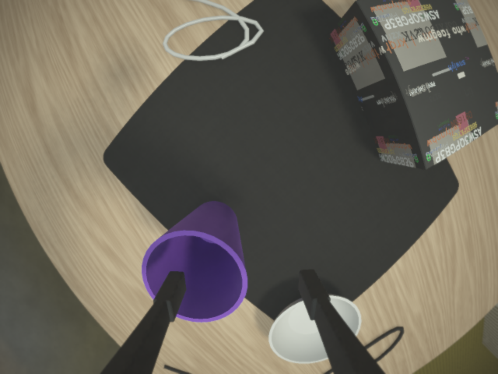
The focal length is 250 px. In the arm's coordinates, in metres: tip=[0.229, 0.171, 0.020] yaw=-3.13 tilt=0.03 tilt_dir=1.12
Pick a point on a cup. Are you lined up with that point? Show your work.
Cup: at (201, 262)
Going straight down, the gripper lands at: (242, 278)
Error right in the picture: about -0.037 m
Error up in the picture: about -0.025 m, ignoring height (the point only appears above the landing spot because of the viewpoint)
Picture right, in the arm's axes = (cos(yaw), sin(yaw)) = (cos(-3.13), sin(-3.13)) = (-1.000, -0.012)
Picture up, in the arm's axes = (-sin(yaw), cos(yaw)) = (0.012, -1.000)
Move = error right * picture right + error up * picture up = -0.037 * (-1.000, -0.012) + (-0.025) * (0.012, -1.000) = (0.037, 0.025) m
Target = tip + move = (0.229, 0.171) + (0.037, 0.025) = (0.266, 0.196) m
Length of the move = sqrt(0.037^2 + 0.025^2) = 0.045 m
Lined up (within 0.02 m)? 0.045 >= 0.02, so no
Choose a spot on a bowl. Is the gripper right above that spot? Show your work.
Bowl: at (303, 333)
Going straight down, the gripper lands at: (242, 278)
Error right in the picture: about 0.071 m
Error up in the picture: about -0.150 m
Picture right, in the arm's axes = (cos(yaw), sin(yaw)) = (cos(-3.13), sin(-3.13)) = (-1.000, -0.012)
Picture up, in the arm's axes = (-sin(yaw), cos(yaw)) = (0.012, -1.000)
Move = error right * picture right + error up * picture up = 0.071 * (-1.000, -0.012) + (-0.150) * (0.012, -1.000) = (-0.073, 0.149) m
Target = tip + move = (0.229, 0.171) + (-0.073, 0.149) = (0.156, 0.320) m
Length of the move = sqrt((-0.073)^2 + 0.149^2) = 0.166 m
Lined up (within 0.02 m)? 0.166 >= 0.02, so no
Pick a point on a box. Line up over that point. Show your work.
Box: at (419, 75)
Going straight down, the gripper lands at: (242, 278)
Error right in the picture: about 0.135 m
Error up in the picture: about 0.132 m
Picture right, in the arm's axes = (cos(yaw), sin(yaw)) = (cos(-3.13), sin(-3.13)) = (-1.000, -0.012)
Picture up, in the arm's axes = (-sin(yaw), cos(yaw)) = (0.012, -1.000)
Move = error right * picture right + error up * picture up = 0.135 * (-1.000, -0.012) + 0.132 * (0.012, -1.000) = (-0.133, -0.134) m
Target = tip + move = (0.229, 0.171) + (-0.133, -0.134) = (0.096, 0.037) m
Length of the move = sqrt((-0.133)^2 + (-0.134)^2) = 0.189 m
Already lined up (within 0.02 m)? 0.189 >= 0.02, so no
